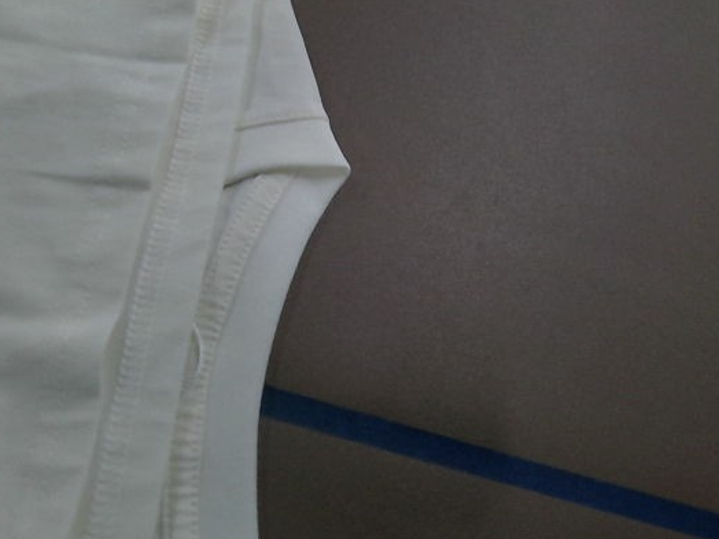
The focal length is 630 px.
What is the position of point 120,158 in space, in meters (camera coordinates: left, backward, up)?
(0.084, -0.227, 0.039)

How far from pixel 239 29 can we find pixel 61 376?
0.146 meters

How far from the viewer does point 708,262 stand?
254 mm

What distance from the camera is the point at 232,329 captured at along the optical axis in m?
0.213

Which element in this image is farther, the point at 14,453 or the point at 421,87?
the point at 421,87

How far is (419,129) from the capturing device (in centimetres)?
25.3

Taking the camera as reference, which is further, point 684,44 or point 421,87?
point 684,44

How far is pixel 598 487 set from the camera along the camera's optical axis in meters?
0.216

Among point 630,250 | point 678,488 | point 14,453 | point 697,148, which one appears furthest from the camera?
point 697,148

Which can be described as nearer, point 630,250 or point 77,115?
point 77,115

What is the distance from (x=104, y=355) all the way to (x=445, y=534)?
123mm

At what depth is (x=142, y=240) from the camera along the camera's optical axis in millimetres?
218

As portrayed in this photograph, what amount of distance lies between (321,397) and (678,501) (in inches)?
5.18

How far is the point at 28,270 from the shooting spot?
20.8 cm

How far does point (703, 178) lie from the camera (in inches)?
10.52

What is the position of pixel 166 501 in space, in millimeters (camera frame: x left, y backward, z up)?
(58, -192, -70)

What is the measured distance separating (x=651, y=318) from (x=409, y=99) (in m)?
0.128

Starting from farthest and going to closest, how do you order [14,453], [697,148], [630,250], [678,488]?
[697,148], [630,250], [678,488], [14,453]

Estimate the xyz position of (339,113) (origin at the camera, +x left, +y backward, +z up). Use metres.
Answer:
(0.008, -0.250, 0.061)

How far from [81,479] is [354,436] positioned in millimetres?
84

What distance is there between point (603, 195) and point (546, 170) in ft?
0.083

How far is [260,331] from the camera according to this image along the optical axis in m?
0.215

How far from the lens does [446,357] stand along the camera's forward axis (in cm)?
22.3
